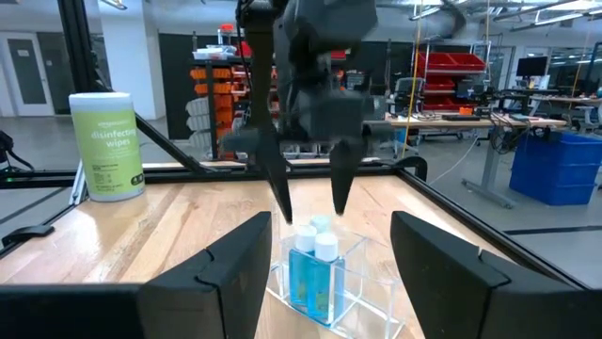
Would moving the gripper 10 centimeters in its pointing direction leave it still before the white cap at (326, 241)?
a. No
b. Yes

b. Yes

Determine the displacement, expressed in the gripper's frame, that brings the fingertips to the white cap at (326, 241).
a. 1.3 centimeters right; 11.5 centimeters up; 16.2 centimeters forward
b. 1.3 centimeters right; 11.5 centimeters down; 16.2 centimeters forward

b. 1.3 centimeters right; 11.5 centimeters down; 16.2 centimeters forward

